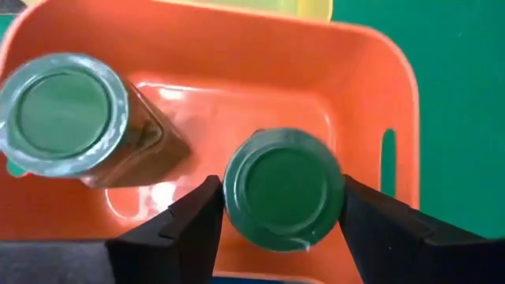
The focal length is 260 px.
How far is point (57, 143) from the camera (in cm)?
8.8
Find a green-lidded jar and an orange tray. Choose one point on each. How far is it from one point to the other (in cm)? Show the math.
Green-lidded jar: at (282, 188), depth ≈ 8.7 cm
Orange tray: at (379, 87), depth ≈ 15.9 cm
Difference across the image ≈ 8.5 cm
Depth difference = 15.9 − 8.7 = 7.2 cm
Distance = √(difference across the image² + depth difference²) = √(8.5² + 7.2²) = 11.1 cm
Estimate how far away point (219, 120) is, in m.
0.208
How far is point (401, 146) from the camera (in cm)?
14.3
